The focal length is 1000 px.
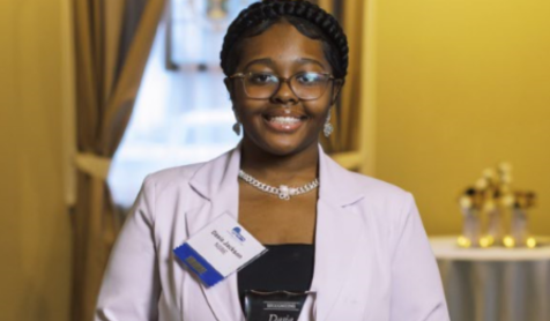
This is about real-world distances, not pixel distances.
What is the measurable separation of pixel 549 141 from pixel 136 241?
14.7ft

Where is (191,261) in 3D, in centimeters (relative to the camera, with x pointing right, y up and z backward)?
(-16, -19, -186)

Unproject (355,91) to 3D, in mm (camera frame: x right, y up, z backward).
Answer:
(456, 390, -5670)

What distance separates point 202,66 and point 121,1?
0.59 m

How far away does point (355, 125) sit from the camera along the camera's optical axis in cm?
569

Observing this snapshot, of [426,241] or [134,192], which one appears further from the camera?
[134,192]

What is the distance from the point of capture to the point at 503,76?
5915 millimetres

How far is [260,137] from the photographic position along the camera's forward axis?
6.36ft

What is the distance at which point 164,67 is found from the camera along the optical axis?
5766mm

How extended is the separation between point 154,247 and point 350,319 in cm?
40

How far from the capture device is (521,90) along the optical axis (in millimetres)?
5918

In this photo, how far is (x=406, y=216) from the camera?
1.96 meters

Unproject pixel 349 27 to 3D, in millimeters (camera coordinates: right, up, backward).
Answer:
(422, 755, -5658)

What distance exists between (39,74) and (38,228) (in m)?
0.92

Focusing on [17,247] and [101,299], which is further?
[17,247]

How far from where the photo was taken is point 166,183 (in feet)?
6.56

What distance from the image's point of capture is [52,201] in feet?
19.6

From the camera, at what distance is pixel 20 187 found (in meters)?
5.98

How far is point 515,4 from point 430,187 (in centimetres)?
119

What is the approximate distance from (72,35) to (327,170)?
399 cm

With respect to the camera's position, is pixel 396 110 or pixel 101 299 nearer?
pixel 101 299
